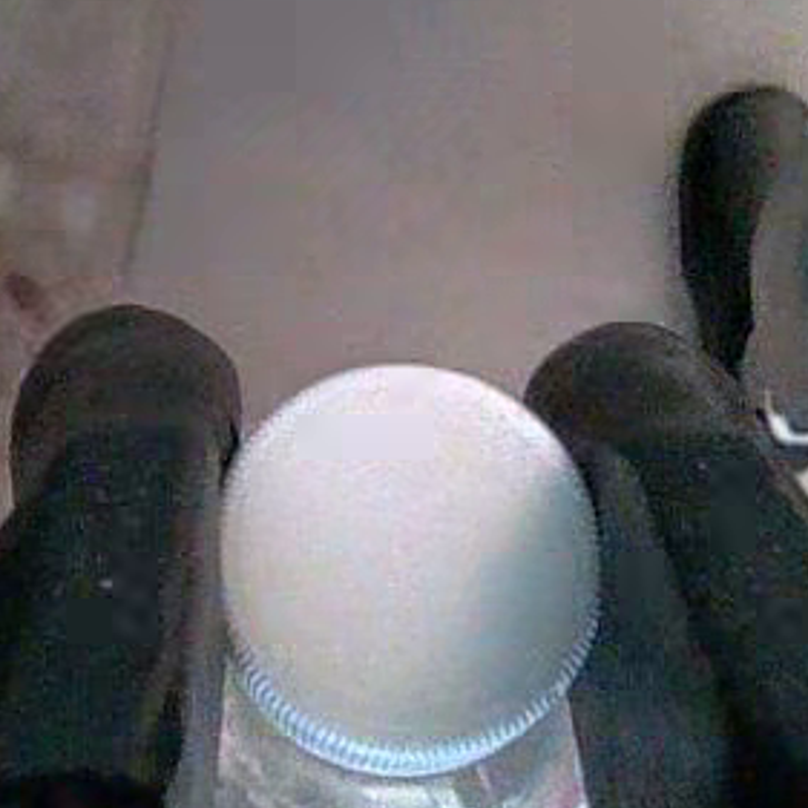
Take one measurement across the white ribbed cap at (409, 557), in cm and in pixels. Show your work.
True span ≈ 2.8 cm
Endpoints: (409, 366), (409, 774)
Span in pixels = 774 − 366 = 408 px
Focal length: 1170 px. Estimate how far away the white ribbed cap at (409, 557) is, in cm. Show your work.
Distance = focal length × true span / span in pixels = 1170 × 2.8 / 408 = 8.0 cm
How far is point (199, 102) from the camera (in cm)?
61.6
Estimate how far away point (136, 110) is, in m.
0.625
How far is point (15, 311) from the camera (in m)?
0.665
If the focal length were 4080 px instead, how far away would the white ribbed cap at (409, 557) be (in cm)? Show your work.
Distance = focal length × true span / span in pixels = 4080 × 2.8 / 408 = 28.0 cm
